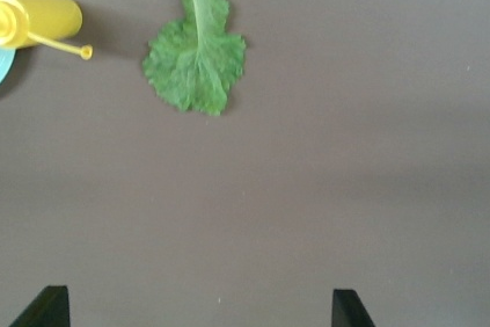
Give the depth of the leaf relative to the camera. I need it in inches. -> 20.8
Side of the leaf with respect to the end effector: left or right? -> left
